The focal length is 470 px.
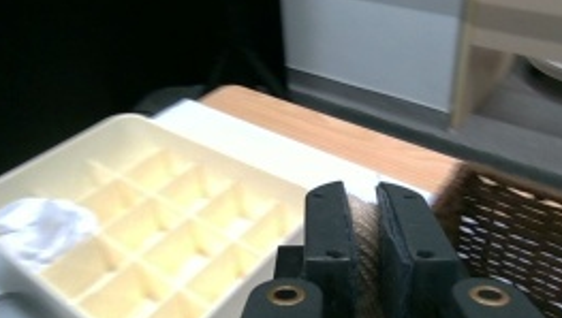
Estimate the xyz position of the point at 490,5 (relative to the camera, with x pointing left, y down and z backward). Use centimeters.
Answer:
(-62.3, -45.7, -135.8)

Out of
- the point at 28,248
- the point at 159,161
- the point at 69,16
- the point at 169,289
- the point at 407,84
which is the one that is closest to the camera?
the point at 169,289

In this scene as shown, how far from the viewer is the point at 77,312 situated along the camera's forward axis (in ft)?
1.08

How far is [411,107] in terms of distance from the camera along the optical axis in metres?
1.69

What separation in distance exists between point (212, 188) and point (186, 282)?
0.496 ft

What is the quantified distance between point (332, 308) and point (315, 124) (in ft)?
1.97

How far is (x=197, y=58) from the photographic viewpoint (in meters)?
1.61

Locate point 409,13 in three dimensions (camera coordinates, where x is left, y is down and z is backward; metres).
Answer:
(-0.418, -0.469, -1.504)

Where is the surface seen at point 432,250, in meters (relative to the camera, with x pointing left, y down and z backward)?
(-0.025, 0.015, -0.074)

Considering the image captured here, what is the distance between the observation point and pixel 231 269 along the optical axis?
0.41 meters

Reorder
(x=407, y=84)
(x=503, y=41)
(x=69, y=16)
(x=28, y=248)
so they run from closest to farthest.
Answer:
(x=28, y=248)
(x=69, y=16)
(x=503, y=41)
(x=407, y=84)

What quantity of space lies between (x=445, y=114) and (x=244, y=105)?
1096mm

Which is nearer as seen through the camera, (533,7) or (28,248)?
(28,248)

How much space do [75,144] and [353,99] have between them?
1418mm

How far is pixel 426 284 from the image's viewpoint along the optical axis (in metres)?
0.07

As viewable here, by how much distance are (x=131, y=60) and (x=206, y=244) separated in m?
1.09

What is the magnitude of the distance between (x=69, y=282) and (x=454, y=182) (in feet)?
1.12

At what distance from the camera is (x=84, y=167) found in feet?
1.75

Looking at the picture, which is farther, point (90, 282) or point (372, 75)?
point (372, 75)

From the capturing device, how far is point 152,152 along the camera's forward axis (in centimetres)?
55.2

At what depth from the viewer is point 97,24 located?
4.242 ft

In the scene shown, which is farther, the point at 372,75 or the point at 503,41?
the point at 372,75

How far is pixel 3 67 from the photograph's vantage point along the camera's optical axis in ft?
3.73
